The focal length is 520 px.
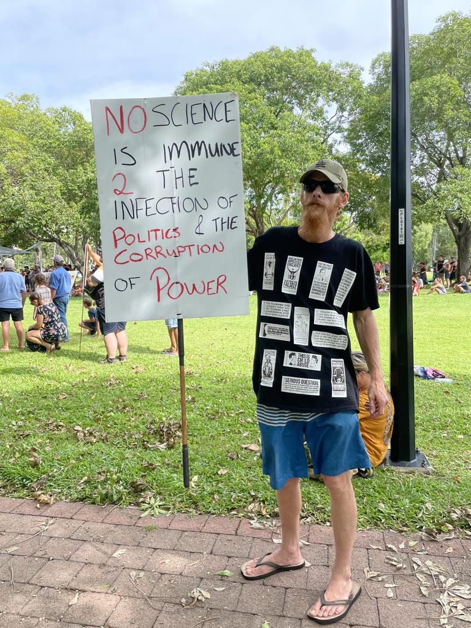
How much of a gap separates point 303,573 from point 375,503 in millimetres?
887

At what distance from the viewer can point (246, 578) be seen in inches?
106

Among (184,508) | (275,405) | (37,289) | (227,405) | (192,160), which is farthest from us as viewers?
(37,289)

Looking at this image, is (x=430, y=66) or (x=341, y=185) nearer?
(x=341, y=185)

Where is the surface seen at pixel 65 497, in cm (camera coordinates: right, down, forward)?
(-119, 129, 363)

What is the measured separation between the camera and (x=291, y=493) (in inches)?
103

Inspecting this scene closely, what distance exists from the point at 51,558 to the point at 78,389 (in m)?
3.85

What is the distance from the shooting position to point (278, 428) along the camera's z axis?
244cm

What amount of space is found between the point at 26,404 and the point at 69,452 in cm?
189

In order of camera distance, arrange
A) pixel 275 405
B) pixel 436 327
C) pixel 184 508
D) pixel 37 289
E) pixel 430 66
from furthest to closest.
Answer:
pixel 430 66
pixel 436 327
pixel 37 289
pixel 184 508
pixel 275 405

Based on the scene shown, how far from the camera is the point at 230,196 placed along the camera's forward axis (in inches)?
113

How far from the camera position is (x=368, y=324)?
2.54 metres

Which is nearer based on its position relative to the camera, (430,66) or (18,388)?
(18,388)

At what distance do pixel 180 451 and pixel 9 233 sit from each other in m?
31.2

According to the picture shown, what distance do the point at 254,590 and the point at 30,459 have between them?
2.29m

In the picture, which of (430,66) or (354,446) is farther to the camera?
(430,66)

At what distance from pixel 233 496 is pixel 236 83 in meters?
26.7

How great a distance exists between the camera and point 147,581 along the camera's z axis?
270 centimetres

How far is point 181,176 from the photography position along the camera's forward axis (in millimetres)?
2906

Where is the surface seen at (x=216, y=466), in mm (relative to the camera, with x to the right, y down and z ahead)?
(-152, 1199, 4062)

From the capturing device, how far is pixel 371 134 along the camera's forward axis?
86.8 feet

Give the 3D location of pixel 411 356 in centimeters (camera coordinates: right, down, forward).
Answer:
(134, 32, 393)

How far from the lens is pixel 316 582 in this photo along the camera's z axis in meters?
2.66
